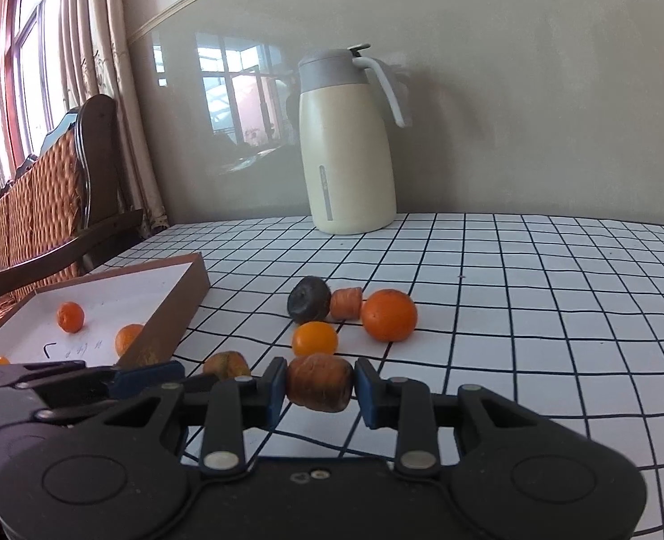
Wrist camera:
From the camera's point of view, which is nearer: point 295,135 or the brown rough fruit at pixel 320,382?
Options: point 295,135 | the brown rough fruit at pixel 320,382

the brown rough fruit at pixel 320,382

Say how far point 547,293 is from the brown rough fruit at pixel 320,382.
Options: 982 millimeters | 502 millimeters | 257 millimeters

257 millimeters

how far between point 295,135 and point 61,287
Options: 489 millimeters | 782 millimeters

489 millimeters

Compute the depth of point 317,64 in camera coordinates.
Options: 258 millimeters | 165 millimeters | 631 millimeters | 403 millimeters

403 millimeters

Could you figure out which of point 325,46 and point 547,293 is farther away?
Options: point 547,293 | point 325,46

point 325,46

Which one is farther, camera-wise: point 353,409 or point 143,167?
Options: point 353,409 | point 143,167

point 143,167

